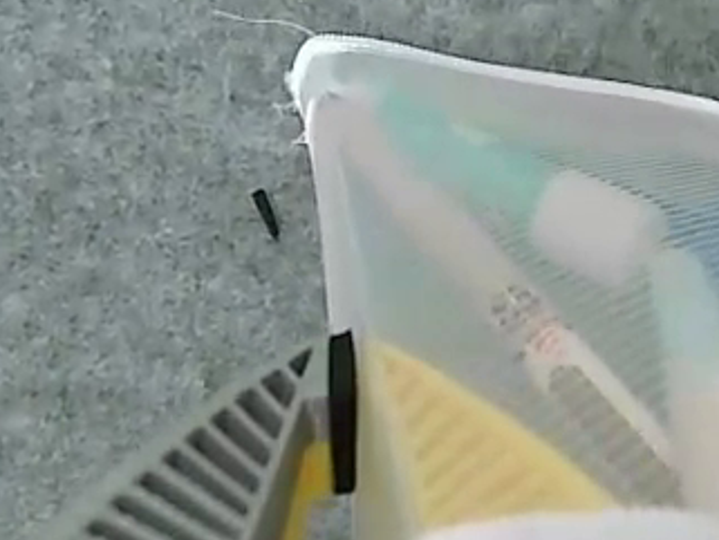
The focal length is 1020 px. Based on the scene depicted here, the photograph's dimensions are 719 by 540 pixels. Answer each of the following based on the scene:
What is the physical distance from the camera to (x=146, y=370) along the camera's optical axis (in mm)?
244

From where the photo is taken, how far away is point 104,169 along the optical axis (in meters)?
0.24

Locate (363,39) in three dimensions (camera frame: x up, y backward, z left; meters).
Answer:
(0.055, -0.241, -0.001)

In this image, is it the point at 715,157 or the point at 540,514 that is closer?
the point at 540,514

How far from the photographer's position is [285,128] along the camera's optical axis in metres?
0.24

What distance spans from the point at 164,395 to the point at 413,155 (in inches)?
3.24

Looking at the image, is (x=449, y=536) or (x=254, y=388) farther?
(x=254, y=388)

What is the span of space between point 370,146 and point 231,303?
5.2cm

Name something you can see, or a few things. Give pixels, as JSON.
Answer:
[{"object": "white eraser", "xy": [596, 220]}, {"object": "white mesh pouch", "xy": [715, 355]}]

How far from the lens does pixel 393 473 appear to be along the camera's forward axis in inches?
4.09

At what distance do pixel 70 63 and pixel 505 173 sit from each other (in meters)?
0.10

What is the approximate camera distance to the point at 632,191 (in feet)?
0.79

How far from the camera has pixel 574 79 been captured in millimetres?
248

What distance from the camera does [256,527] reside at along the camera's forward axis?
0.10m

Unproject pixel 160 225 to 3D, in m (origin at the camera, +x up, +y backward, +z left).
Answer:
(0.011, -0.240, 0.047)

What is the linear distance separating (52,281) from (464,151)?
0.10 metres

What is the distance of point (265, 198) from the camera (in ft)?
0.80
